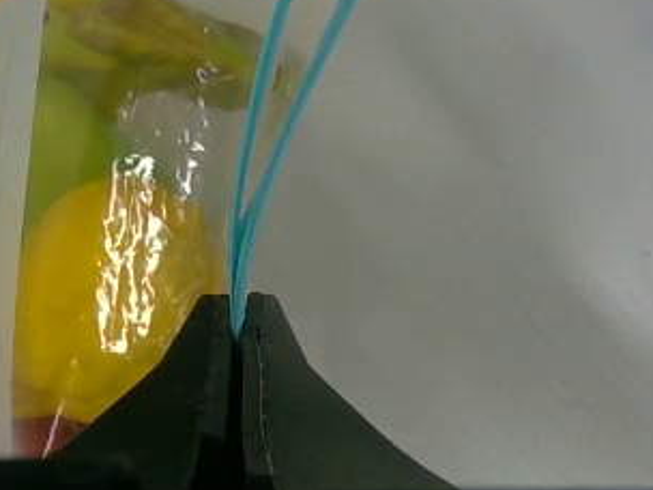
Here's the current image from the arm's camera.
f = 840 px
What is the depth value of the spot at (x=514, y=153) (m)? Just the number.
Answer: 0.330
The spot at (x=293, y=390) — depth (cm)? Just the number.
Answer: 10.1
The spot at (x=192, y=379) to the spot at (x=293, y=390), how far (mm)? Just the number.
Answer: 13
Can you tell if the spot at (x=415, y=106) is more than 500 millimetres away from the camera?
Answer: no
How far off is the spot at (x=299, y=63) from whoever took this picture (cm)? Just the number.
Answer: 33.9
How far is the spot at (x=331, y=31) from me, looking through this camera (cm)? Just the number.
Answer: 33.9
